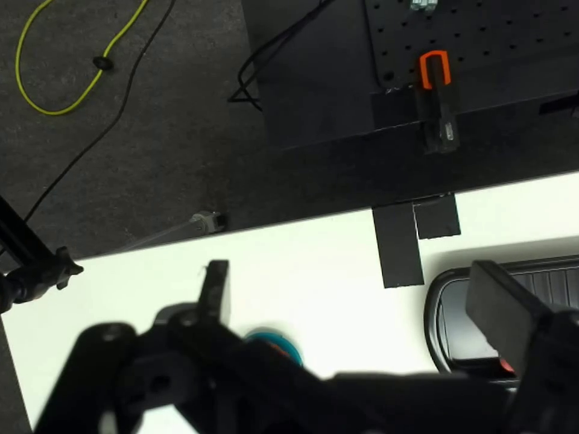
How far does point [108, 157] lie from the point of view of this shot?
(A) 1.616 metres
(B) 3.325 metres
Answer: A
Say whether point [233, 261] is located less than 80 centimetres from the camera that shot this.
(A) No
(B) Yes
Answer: B
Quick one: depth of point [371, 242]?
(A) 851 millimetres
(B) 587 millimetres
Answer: B
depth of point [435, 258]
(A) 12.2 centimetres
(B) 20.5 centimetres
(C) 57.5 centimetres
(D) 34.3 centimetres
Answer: C
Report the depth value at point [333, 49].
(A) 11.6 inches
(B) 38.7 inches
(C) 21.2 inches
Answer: C
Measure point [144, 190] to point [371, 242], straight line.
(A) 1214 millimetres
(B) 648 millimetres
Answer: A
